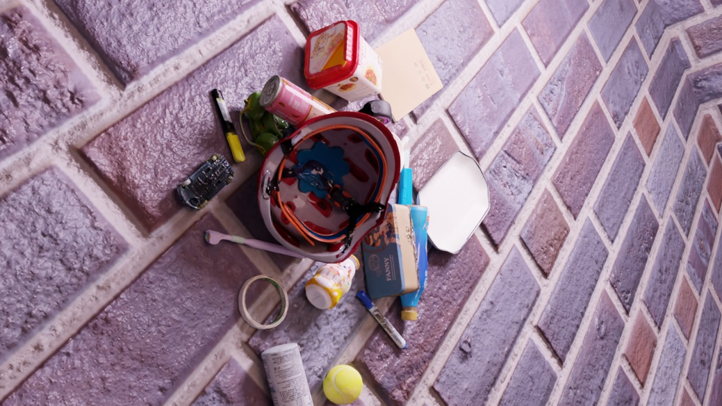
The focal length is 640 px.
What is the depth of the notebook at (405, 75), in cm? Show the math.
Edges: (387, 41), (420, 104)
Actual span parallel to the image plane ≈ 15.2 cm
Apparent span = sqrt((420 - 387)^2 + (104 - 41)^2) = 71 px
Distance = focal length * actual span / apparent span = 640 * 15.2 / 71 = 137.0 cm
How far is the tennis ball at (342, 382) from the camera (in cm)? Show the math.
Edges: (342, 364), (342, 404)
Actual span parallel to the image plane ≈ 6.7 cm
Apparent span = 404 - 364 = 40 px
Distance = focal length * actual span / apparent span = 640 * 6.7 / 40 = 107.2 cm
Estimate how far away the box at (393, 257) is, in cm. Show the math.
Edges: (389, 204), (400, 296)
Actual span parallel to the image plane ≈ 17.1 cm
Apparent span = sqrt((400 - 389)^2 + (296 - 204)^2) = 93 px
Distance = focal length * actual span / apparent span = 640 * 17.1 / 93 = 117.7 cm
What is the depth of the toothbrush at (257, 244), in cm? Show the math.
Edges: (204, 236), (303, 256)
Actual span parallel to the image plane ≈ 16.0 cm
Apparent span = sqrt((303 - 204)^2 + (256 - 236)^2) = 101 px
Distance = focal length * actual span / apparent span = 640 * 16.0 / 101 = 101.4 cm
